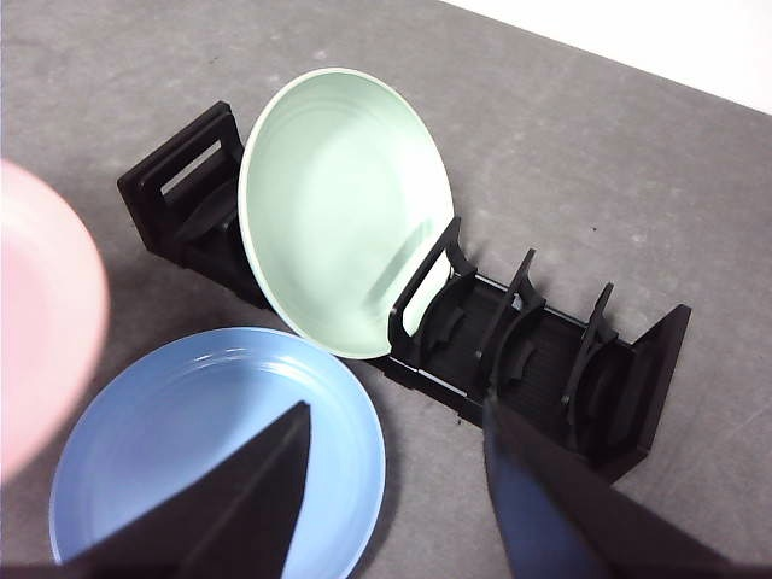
Query: Left or right in the image: which way should the blue plate at column 186, row 404 be moved to line up with the gripper?
[A] right
[B] left
Result: [A] right
Query: Which way must the green plate at column 346, row 204 move to reach the pink plate at column 54, row 282, left or right?
[A] right
[B] left
Result: [B] left
Query: Looking at this image, if the gripper moves 30 centimeters forward, will the fingertips stop short of the pink plate at column 54, row 282?
[A] No
[B] Yes
Result: [A] No
Query: Compared with the blue plate at column 186, row 404, is the green plate at column 346, row 204 down or up in the picture?
[A] up
[B] down
Result: [A] up
Query: To get to the blue plate at column 186, row 404, does the pink plate at column 54, row 282 need to travel up or down in the frame?
[A] up
[B] down
Result: [B] down
